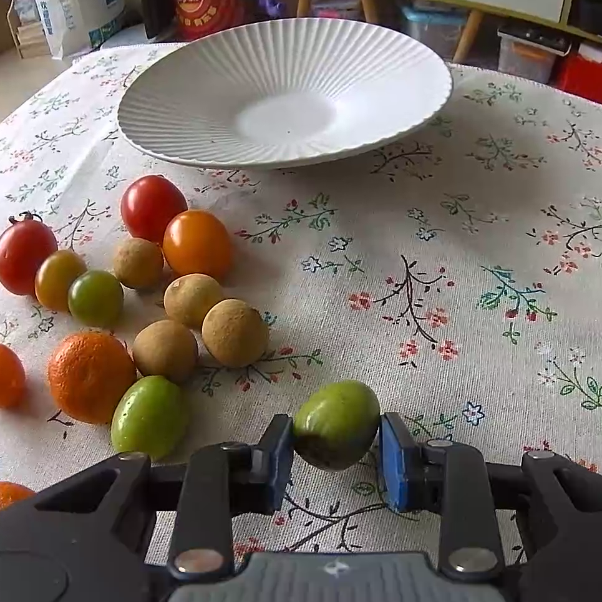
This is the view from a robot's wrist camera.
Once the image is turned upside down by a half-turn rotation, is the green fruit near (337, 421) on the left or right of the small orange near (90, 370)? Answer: left
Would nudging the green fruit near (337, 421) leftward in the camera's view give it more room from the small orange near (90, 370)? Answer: no
